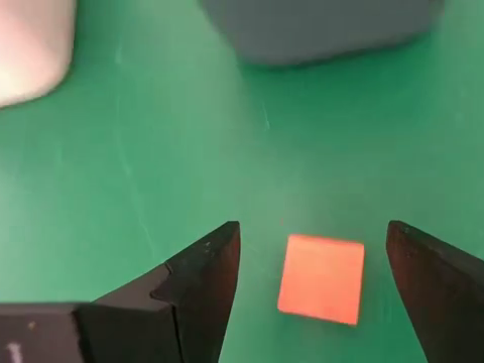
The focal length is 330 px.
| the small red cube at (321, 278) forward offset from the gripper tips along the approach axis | 0.005 m |
